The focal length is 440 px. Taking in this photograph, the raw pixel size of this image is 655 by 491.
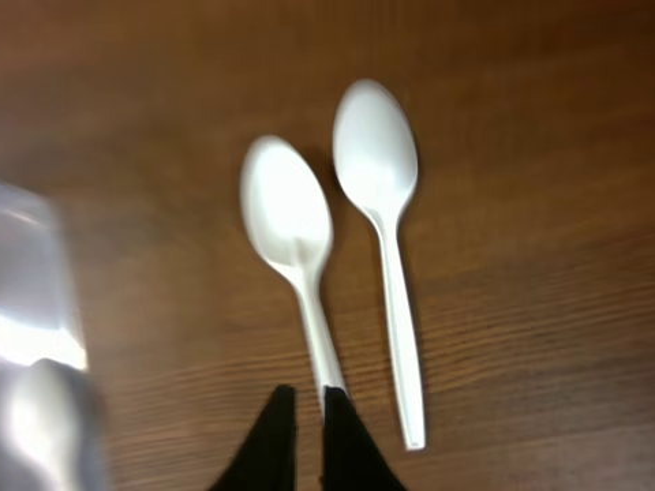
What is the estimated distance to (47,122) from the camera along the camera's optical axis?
0.687 ft

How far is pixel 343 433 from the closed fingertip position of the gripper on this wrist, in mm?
25

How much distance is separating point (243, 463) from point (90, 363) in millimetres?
179

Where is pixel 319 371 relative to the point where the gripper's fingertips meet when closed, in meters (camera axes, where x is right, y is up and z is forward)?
(0.001, -0.023, 0.107)

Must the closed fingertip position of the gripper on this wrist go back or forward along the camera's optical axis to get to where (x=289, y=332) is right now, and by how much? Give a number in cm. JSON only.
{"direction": "forward", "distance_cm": 10.9}

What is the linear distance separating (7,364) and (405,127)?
22.1 centimetres

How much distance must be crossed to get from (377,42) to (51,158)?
16.6 cm

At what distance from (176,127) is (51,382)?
0.137 metres

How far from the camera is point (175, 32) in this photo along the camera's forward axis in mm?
208

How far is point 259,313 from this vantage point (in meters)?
0.205

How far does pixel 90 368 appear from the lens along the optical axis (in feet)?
0.677

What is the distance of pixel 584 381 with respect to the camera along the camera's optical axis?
200 millimetres

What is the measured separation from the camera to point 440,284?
0.203m

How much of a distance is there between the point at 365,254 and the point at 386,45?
9.7cm

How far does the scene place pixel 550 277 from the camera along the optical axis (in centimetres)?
20.1

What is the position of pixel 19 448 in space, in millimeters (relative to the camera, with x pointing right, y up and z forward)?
(-149, -98, 206)

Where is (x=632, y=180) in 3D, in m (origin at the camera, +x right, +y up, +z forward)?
(0.136, 0.029, 0.201)

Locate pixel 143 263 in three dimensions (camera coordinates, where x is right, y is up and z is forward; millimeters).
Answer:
(-87, -9, 207)

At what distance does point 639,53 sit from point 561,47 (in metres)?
0.034

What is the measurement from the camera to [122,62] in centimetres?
20.9

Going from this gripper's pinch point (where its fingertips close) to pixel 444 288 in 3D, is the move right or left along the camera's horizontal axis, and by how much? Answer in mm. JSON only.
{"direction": "right", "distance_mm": 57}

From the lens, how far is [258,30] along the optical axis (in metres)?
0.207
